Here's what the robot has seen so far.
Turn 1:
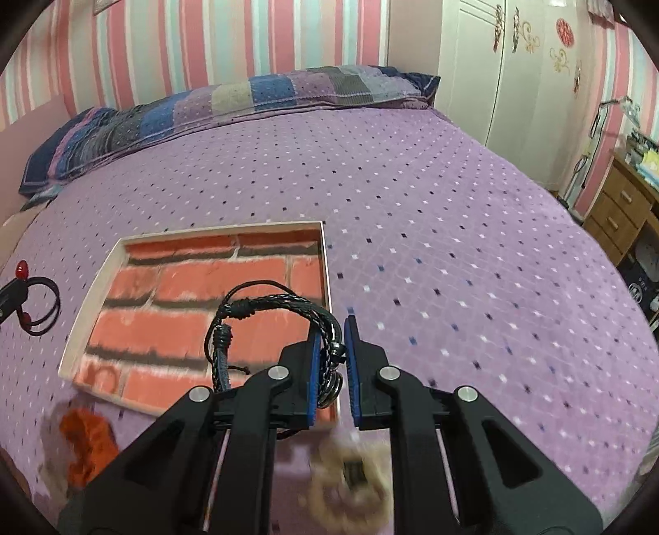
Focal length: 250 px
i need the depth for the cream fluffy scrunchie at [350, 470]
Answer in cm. I'd say 14.0cm.
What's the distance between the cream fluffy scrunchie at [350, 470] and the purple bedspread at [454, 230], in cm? Straight line: 34.2cm.
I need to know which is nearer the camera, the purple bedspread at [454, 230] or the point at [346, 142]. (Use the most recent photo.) The purple bedspread at [454, 230] is the nearer one.
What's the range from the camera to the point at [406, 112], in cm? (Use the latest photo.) Somewhere near 89.2cm.
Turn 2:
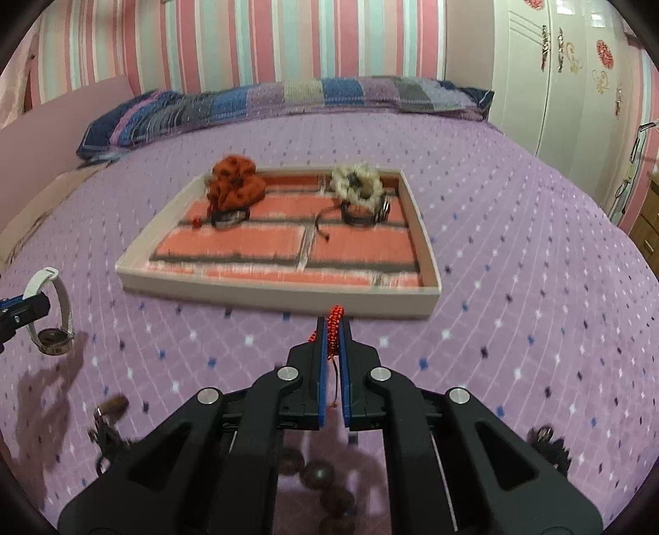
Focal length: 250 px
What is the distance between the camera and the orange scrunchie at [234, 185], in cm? Somewhere near 34.2cm.
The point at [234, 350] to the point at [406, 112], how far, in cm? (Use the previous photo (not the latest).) roughly 105.6cm
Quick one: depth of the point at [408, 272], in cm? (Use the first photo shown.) It's 30.3cm away.
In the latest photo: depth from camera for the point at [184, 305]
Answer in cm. 21.2cm.
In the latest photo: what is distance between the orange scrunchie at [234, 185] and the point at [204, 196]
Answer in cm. Around 8.4cm, point to point.
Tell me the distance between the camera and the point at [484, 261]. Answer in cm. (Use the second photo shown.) Around 25.0cm.
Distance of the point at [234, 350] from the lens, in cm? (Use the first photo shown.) I'd estimate 23.2cm.
